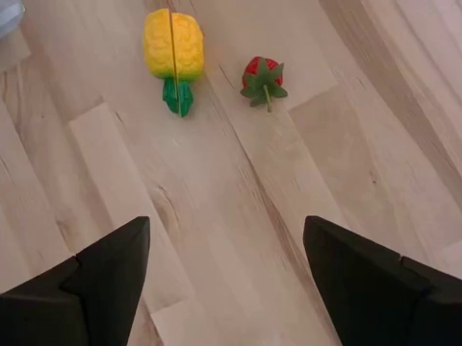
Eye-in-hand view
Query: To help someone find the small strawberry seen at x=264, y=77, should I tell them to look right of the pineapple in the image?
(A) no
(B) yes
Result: (B)
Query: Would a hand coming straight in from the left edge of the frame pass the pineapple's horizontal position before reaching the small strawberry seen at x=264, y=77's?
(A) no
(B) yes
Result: (B)
